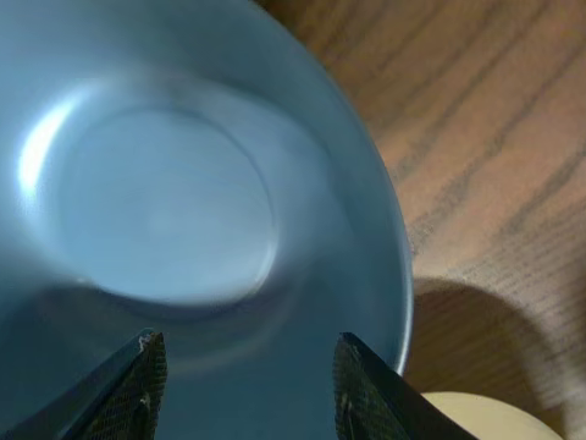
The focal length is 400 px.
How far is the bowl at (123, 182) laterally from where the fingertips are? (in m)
left 0.047 m

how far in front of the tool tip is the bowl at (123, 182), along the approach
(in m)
0.073 m

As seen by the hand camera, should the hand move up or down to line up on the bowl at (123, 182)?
up

